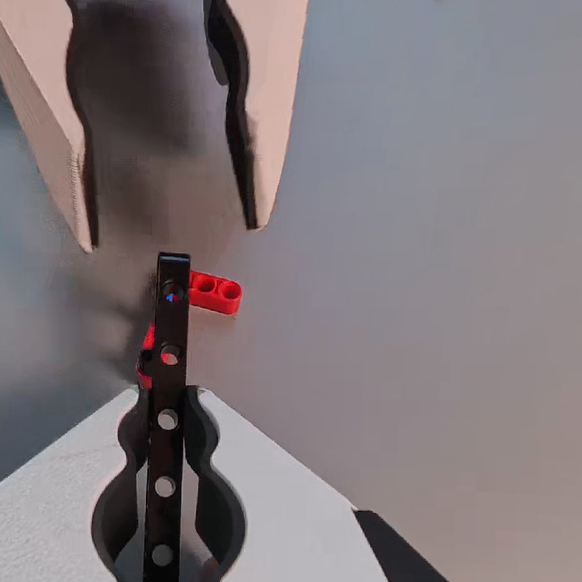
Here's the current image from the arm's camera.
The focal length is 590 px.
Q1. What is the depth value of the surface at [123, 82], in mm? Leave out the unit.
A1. 238

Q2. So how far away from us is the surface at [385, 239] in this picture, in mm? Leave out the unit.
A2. 218

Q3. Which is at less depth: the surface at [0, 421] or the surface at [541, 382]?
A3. surface at [0, 421]

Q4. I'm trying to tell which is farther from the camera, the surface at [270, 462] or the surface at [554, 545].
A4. surface at [554, 545]

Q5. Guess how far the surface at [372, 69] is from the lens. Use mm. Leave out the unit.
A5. 260

